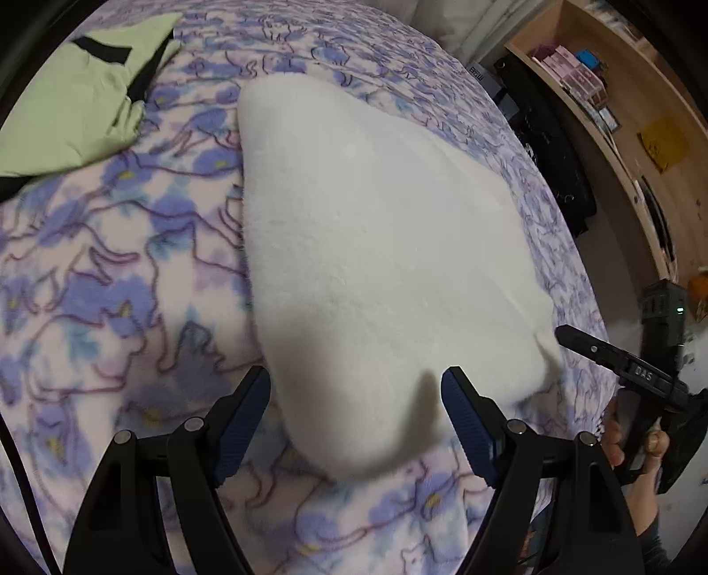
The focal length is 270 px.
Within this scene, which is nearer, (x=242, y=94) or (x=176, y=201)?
(x=176, y=201)

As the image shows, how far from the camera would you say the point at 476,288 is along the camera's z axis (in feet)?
0.583

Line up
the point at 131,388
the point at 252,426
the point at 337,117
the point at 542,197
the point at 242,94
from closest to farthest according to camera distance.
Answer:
the point at 252,426 < the point at 131,388 < the point at 337,117 < the point at 242,94 < the point at 542,197

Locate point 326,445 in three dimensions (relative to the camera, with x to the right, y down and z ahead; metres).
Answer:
(-0.012, 0.065, 0.108)

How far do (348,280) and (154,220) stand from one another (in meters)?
0.153

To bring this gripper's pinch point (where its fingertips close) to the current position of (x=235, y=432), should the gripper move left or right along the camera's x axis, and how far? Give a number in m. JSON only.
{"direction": "left", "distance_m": 0.038}

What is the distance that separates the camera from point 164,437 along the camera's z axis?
63 millimetres

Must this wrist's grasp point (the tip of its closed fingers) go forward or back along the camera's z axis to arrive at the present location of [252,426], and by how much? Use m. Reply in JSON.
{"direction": "back", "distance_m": 0.042}

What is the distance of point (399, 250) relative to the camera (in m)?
0.144

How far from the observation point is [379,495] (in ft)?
0.508

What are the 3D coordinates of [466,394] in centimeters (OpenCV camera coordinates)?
(4.2, 3.5, 8.9)

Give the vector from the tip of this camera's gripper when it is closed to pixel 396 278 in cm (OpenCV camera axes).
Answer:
(2.2, -4.6, 0.6)

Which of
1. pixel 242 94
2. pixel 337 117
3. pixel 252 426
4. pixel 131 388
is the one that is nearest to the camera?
pixel 252 426

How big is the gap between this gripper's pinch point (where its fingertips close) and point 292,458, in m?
0.076

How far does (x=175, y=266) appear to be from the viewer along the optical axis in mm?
153

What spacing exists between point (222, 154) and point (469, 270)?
0.223 m

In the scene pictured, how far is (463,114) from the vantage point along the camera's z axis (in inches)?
17.56

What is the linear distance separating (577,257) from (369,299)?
2.164 feet

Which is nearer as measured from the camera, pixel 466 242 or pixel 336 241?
pixel 336 241

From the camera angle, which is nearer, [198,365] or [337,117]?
[198,365]

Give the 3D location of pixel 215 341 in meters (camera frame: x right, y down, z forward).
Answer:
(-0.085, 0.025, 0.152)

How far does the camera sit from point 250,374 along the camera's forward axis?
101mm

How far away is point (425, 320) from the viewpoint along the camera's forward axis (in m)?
0.136

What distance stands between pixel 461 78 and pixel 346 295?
85.0 centimetres

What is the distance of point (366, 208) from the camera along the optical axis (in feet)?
0.466

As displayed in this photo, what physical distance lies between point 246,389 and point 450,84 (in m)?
0.748

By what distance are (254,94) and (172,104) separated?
0.344ft
